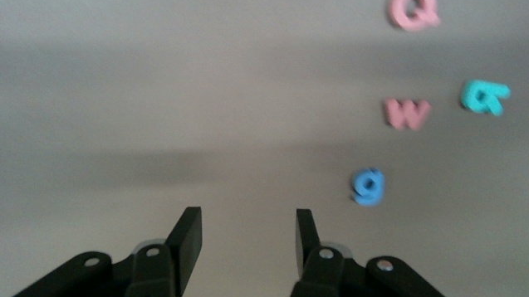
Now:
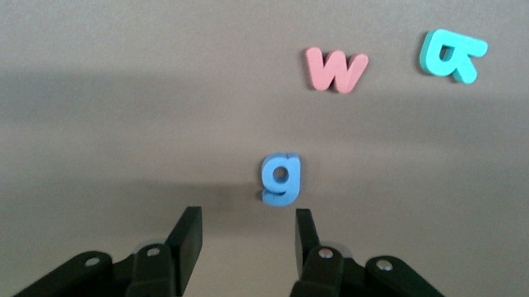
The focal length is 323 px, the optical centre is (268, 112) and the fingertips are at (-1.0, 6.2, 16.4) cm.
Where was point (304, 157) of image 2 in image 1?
[385, 172]
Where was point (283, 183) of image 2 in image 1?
[370, 190]
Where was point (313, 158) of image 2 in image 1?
[392, 174]
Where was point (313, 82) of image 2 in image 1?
[393, 122]
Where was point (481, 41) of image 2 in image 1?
[505, 86]
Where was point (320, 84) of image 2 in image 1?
[398, 123]
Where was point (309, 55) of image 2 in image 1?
[389, 103]
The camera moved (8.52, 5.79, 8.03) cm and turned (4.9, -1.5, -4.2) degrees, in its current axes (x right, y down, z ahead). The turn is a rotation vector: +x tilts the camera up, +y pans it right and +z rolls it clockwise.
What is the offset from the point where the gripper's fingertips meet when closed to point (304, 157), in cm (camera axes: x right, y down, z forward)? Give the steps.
In image 1: (385, 172)
Lens distortion: small
With the camera's turn undone = (385, 172) rotated by (-4.9, 1.5, 4.2) degrees = (391, 211)
Parallax in x = 391 − 304 = 87 px
Pixels from centre = 391 − 268 = 123 px
Depth = (focal length × move right − pixels from centre × move ahead) / parallax = (323 × 8.52 − 123 × 8.03) / 87 = (2751.96 − 987.69) / 87 = 1764.27 / 87 = 20.3 cm
Right of the camera = (x − centre x) × depth / focal length = (304 − 268) × 20.3 / 323 = 2.3 cm
Down from the camera = (y − centre y) × depth / focal length = (157 − 112) × 20.3 / 323 = 2.8 cm
Offset = (right, down, depth) − fingertips = (2.3, 2.8, 20.3) − (-1.0, 6.2, 16.4) = (3.3, -3.4, 3.9) cm
Between the fingers? no
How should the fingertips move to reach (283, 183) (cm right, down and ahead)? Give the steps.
In image 1: (370, 190)
Lens distortion: small
With the camera's turn undone = (370, 190) rotated by (-4.9, 1.5, 4.2) degrees = (375, 229)
Parallax in x = 375 − 283 = 92 px
Pixels from centre = 375 − 268 = 107 px
Depth = (focal length × move right − pixels from centre × move ahead) / parallax = (323 × 8.52 − 107 × 8.03) / 92 = (2751.96 − 859.21) / 92 = 1892.75 / 92 = 20.6 cm
Right of the camera = (x − centre x) × depth / focal length = (283 − 268) × 20.6 / 323 = 1.0 cm
Down from the camera = (y − centre y) × depth / focal length = (183 − 112) × 20.6 / 323 = 4.5 cm
Offset = (right, down, depth) − fingertips = (1.0, 4.5, 20.6) − (-1.0, 6.2, 16.4) = (2.0, -1.7, 4.2) cm
Between the fingers? no
